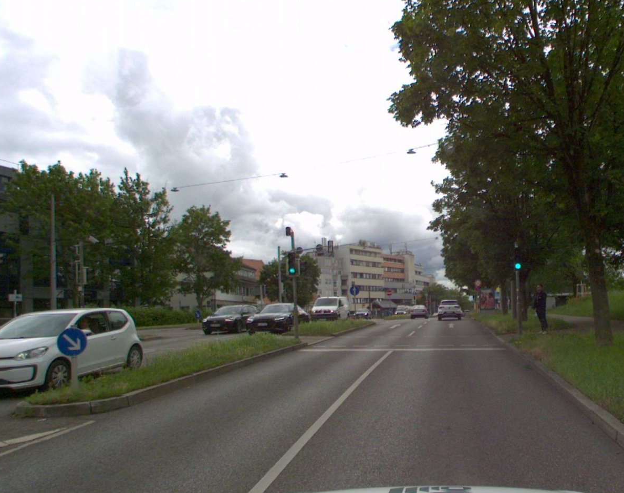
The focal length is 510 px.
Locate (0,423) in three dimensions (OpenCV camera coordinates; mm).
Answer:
(-3862, 2295, 7418)

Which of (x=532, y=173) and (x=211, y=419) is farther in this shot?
(x=532, y=173)

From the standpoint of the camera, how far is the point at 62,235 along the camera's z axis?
1799 inches

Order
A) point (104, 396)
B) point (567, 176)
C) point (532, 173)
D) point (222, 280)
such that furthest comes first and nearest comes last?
point (222, 280) > point (532, 173) > point (567, 176) > point (104, 396)

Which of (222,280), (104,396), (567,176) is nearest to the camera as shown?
(104,396)

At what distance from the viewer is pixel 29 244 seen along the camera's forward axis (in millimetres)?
48912

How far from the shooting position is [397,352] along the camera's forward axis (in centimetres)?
1390

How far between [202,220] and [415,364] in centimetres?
5196

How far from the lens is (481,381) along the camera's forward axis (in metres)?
8.32

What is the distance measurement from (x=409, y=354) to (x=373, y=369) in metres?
2.92

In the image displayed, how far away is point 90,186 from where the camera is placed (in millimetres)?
48712

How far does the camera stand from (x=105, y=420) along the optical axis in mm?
7032

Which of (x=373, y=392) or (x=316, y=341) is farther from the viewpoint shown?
(x=316, y=341)

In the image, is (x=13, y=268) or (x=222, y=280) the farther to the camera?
(x=222, y=280)

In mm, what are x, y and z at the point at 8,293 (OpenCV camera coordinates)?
(-23668, 4039, 47600)

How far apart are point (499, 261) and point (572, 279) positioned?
1023 inches

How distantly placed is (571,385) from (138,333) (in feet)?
31.1

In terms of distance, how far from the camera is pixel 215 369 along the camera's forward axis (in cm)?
1074

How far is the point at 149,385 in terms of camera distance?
28.7 feet

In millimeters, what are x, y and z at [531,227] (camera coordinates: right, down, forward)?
(11117, -1038, 24147)

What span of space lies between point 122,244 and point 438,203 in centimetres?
3450

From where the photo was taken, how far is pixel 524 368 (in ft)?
31.1

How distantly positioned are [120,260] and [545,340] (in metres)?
51.7
